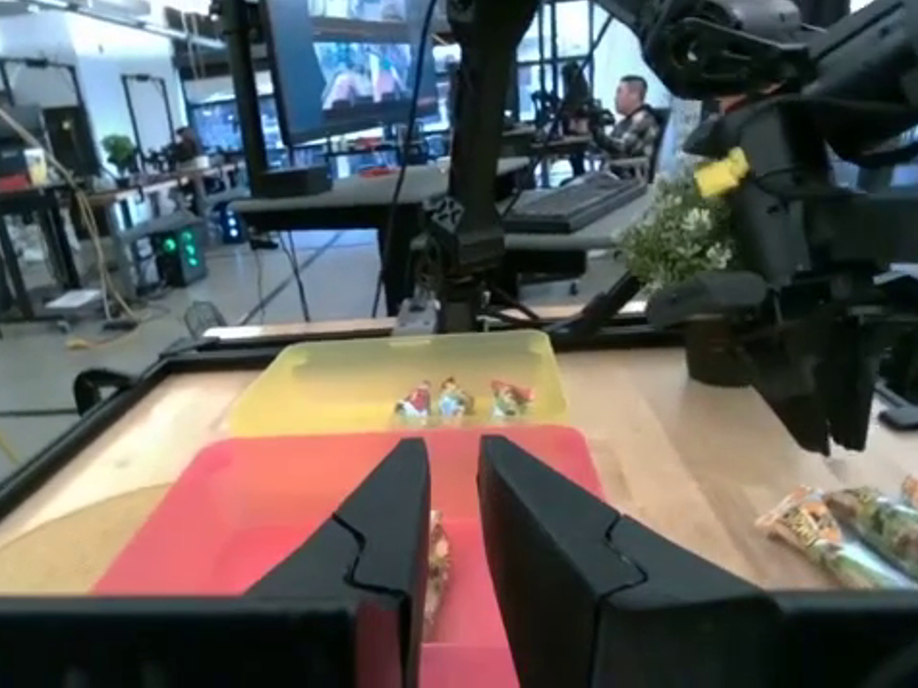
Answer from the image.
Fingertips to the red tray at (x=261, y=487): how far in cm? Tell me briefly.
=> The red tray at (x=261, y=487) is 36.7cm away.
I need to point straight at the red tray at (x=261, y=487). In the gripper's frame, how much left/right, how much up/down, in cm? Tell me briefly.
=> Go 10.4cm left and 19.5cm down.
